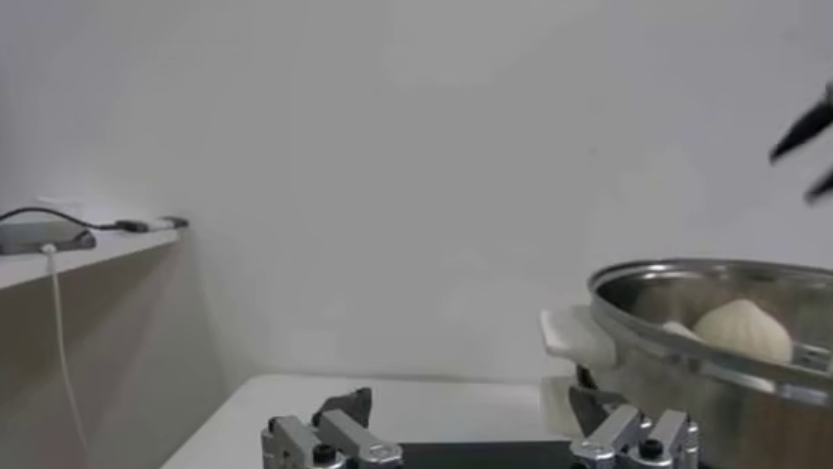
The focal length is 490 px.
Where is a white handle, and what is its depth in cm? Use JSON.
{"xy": [577, 339], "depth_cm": 32.9}
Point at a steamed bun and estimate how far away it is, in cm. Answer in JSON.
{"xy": [736, 328], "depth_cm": 40.1}
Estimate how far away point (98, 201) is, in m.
0.674
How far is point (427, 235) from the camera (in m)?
0.659
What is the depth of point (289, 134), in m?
0.638
